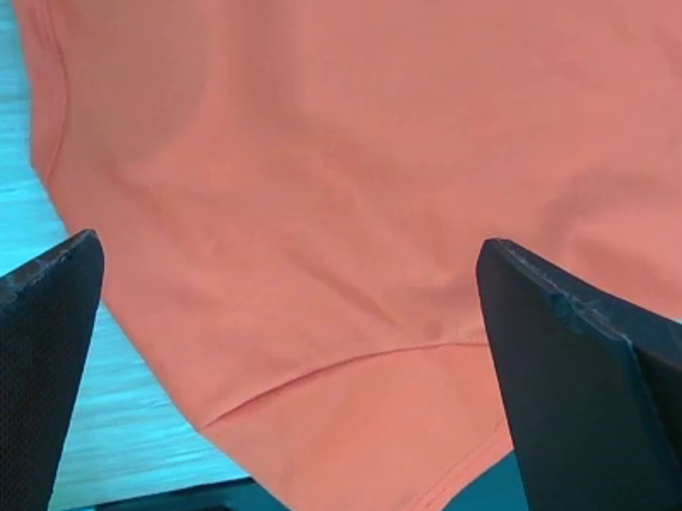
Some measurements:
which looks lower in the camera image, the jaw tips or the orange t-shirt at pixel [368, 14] The jaw tips
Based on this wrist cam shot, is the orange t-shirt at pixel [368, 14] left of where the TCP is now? No
